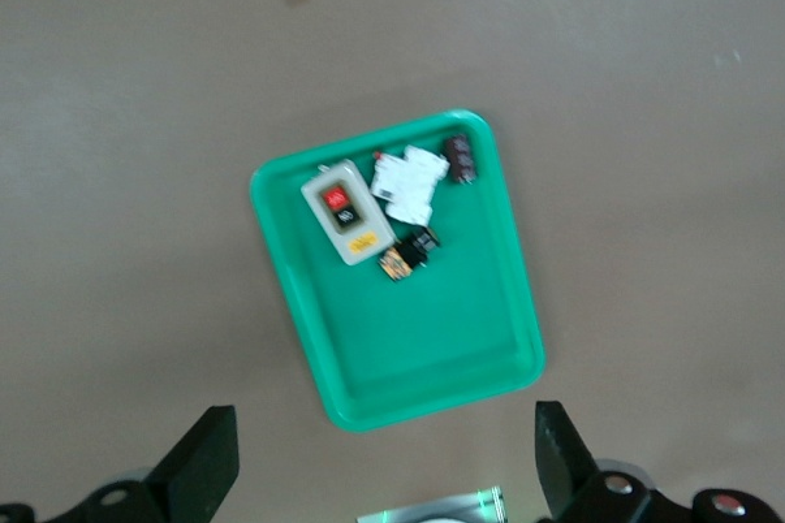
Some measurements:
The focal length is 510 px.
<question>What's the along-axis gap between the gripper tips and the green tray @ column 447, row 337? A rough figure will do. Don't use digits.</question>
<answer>Forty-three centimetres.</answer>
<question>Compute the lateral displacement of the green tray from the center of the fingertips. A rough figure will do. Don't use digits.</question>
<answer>Right by four centimetres.</answer>
